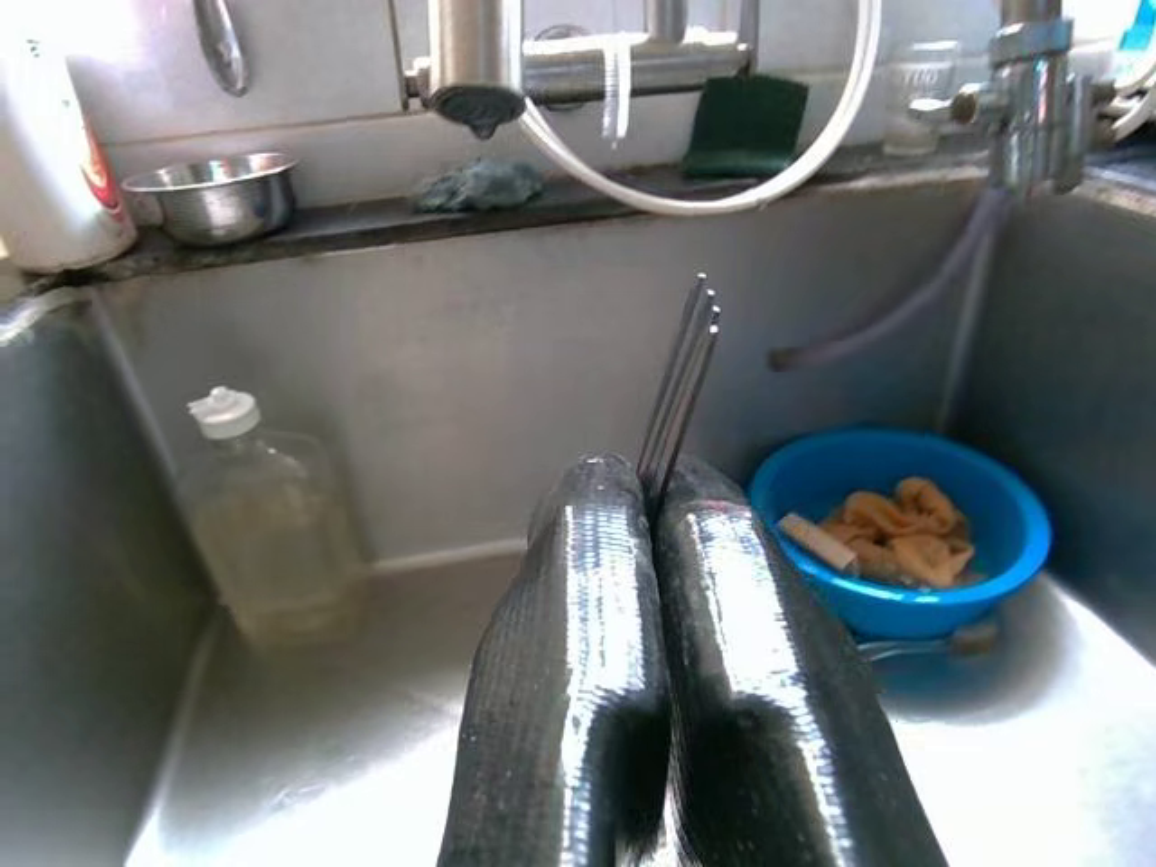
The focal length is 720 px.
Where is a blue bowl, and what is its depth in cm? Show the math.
Location: (808, 477)
Opposite edges: (838, 432), (983, 615)
Size in the image = √((983 − 838)² + (615 − 432)²) = 233 px
True size ≈ 14.7 cm
Distance = focal length × true size / size in the image = 720 × 14.7 / 233 = 45.4 cm
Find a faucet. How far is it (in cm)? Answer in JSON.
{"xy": [1037, 109], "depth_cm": 25.4}
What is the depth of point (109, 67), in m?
0.382
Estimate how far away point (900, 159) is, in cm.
43.9
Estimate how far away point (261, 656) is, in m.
0.431
